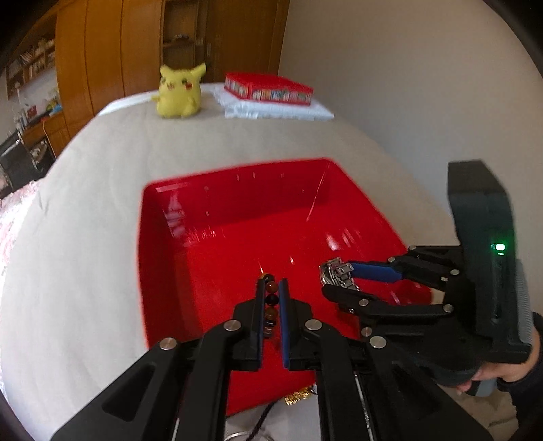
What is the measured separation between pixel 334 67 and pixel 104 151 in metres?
1.629

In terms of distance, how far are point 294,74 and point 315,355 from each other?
2399 mm

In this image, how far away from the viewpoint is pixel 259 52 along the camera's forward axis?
1886 millimetres

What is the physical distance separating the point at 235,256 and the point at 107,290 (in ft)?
0.528

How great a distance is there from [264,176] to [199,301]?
0.166 metres

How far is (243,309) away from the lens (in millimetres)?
90

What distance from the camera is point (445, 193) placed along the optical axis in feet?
2.463

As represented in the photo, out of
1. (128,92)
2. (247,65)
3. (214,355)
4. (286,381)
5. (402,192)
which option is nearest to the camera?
(214,355)

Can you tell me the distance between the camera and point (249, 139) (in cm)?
42.6

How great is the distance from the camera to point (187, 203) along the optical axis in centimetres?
24.1

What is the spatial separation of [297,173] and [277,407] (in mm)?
272

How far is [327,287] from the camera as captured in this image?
169 mm

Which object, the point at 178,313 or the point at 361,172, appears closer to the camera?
the point at 178,313

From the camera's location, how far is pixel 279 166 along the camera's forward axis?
258 millimetres

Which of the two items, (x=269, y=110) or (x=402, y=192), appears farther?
(x=269, y=110)

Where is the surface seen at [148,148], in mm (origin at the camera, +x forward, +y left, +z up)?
(367, 258, 156)

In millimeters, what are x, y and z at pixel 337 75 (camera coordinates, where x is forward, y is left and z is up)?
(1258, -504, 1118)

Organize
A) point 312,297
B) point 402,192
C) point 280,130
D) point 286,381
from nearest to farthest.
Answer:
point 286,381 < point 312,297 < point 402,192 < point 280,130

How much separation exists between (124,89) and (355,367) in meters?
2.171

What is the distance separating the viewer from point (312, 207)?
0.303 metres

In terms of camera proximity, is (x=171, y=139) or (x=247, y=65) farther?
(x=247, y=65)

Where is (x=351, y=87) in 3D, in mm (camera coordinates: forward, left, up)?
(1172, -559, 947)

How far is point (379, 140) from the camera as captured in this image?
110.8 cm
